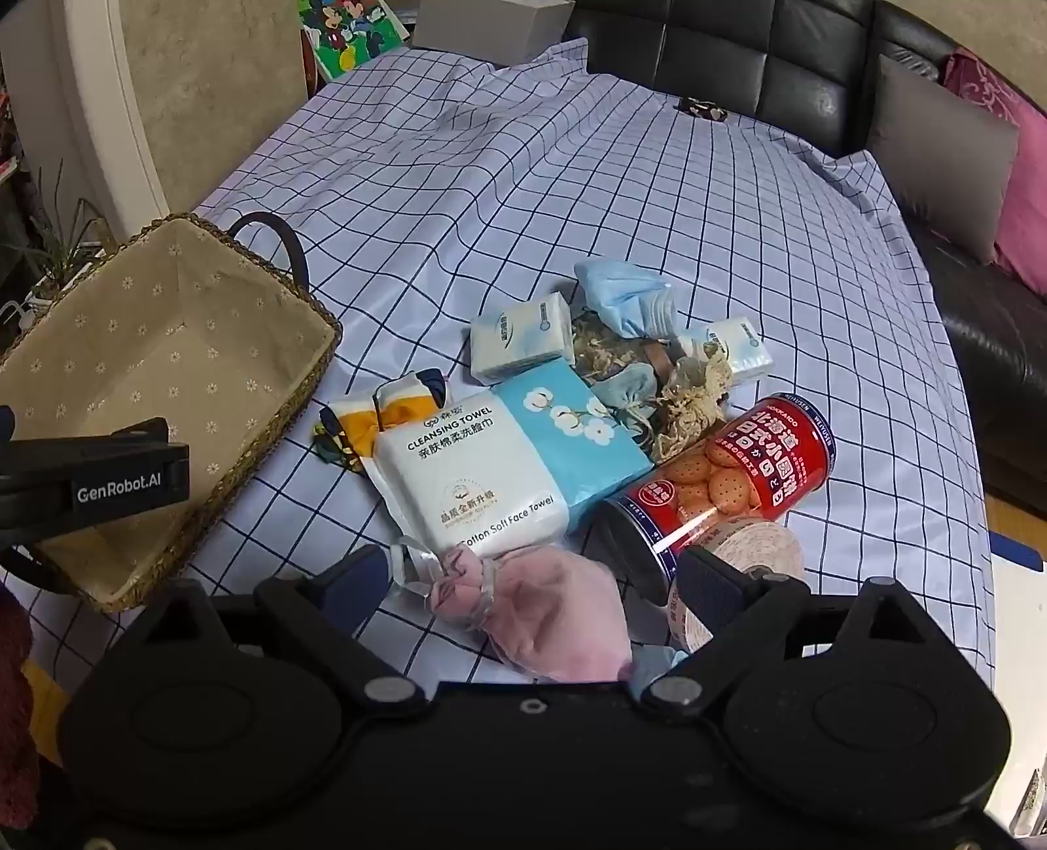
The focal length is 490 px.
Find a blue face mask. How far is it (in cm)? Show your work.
Position in the image: (630, 299)
Endpoints: (586, 297), (673, 300)
Size in pixels = √((673 - 586)² + (300 - 297)²) = 87 px
Real size ≈ 6.3 cm
Depth = focal length · real size / size in pixels = 490 · 6.3 / 87 = 35.5 cm
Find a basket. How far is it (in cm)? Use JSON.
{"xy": [183, 329], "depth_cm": 31.0}
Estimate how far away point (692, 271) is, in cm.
42.6
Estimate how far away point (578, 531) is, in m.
0.30
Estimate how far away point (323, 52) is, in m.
0.57
